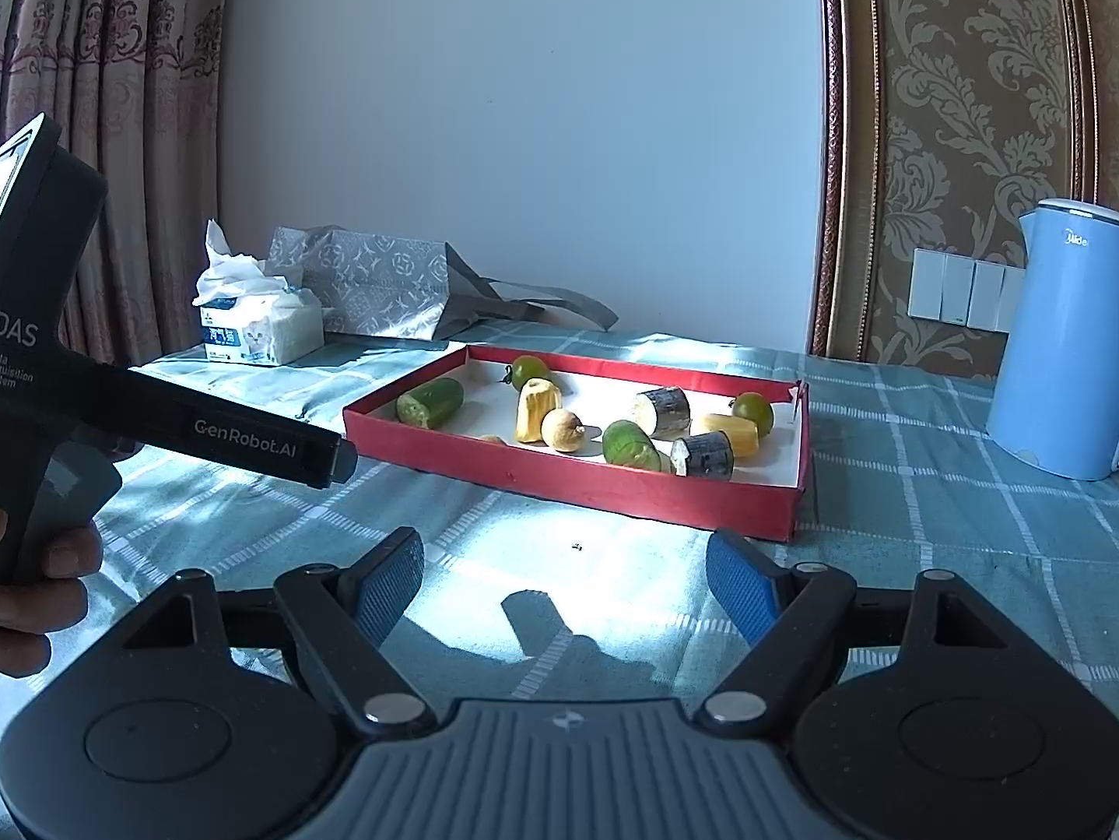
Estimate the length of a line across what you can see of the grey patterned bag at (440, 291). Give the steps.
Real size ≈ 10.8 cm
Edges: (434, 339), (448, 244)
Apparent size = sqrt((448 - 434)^2 + (339 - 244)^2) = 96 px
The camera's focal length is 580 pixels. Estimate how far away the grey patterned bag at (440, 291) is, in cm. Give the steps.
Depth = focal length * real size / apparent size = 580 * 10.8 / 96 = 65.2 cm
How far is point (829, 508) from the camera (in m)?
0.344
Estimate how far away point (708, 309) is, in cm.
83.9
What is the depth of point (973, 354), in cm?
63.7
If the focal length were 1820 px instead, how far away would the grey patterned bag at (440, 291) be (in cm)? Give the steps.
Depth = focal length * real size / apparent size = 1820 * 10.8 / 96 = 204.8 cm
